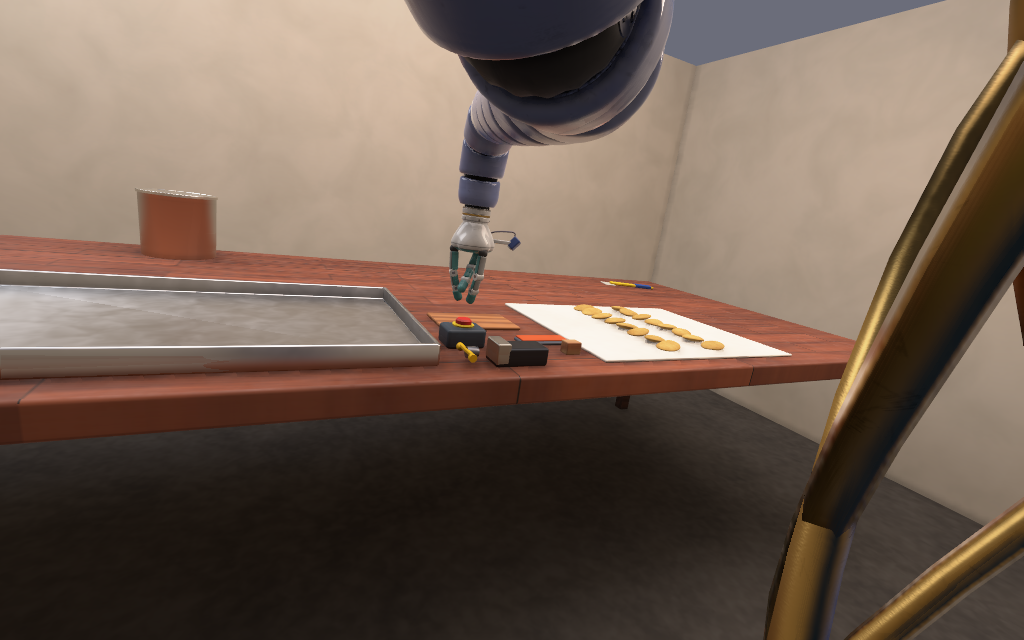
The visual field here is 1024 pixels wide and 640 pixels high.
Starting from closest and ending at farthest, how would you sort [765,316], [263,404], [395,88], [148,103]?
1. [263,404]
2. [765,316]
3. [148,103]
4. [395,88]

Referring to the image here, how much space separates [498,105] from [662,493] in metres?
2.056

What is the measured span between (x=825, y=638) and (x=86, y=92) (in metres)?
3.116

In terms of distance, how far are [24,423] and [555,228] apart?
313.5 centimetres

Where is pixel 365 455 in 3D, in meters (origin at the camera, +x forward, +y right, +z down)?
(1.968, -0.632, 0.585)

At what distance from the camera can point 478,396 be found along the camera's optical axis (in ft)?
2.785

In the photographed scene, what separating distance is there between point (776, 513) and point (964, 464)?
104.0 centimetres

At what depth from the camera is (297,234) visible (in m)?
2.690

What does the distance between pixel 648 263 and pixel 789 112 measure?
1449mm

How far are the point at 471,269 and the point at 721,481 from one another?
1834 mm

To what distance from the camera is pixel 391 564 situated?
1412 millimetres

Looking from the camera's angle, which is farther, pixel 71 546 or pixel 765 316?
pixel 765 316

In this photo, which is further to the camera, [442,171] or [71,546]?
[442,171]

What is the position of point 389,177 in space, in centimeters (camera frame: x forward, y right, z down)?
(282.8, -76.0, -88.4)

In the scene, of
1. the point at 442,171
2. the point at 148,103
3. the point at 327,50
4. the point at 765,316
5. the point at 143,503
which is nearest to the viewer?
the point at 143,503

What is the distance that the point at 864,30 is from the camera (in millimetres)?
2571

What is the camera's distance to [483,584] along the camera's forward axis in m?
1.386

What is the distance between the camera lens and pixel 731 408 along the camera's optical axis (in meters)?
3.130

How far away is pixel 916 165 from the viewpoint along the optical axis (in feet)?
7.716

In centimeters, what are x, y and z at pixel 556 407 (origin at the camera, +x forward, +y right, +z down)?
(273.9, 26.7, 52.6)

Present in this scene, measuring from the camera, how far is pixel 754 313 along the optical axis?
210.7cm

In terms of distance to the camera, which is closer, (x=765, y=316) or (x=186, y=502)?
(x=186, y=502)

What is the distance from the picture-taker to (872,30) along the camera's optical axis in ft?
8.320
